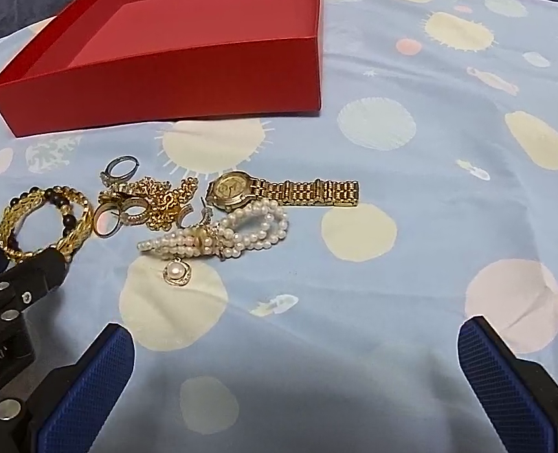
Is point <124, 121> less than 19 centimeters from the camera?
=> no
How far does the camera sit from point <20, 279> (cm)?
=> 14.5
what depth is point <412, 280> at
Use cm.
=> 16.3
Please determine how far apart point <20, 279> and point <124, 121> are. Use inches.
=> 5.3
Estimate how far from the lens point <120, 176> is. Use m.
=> 0.216
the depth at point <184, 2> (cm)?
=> 36.3
